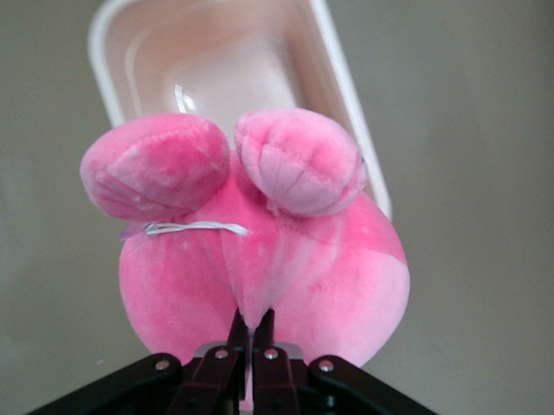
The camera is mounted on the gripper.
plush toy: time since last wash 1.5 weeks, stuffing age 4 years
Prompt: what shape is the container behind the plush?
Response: it's a rectangle with rounded corners.

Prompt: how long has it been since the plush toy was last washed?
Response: 1.5 weeks

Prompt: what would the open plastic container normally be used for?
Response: it's normally used for holding or storing things.

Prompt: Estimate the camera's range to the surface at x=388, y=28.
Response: about 45.1 cm

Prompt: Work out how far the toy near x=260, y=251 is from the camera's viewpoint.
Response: about 16.1 cm

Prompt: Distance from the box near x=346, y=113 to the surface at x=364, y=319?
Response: about 22.1 cm

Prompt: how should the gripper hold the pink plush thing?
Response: pinch a good fold of the soft fabric firmly enough that it doesn't slip, but don't yank on the seams.

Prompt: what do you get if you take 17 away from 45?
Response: 45 minus 17 is 28.

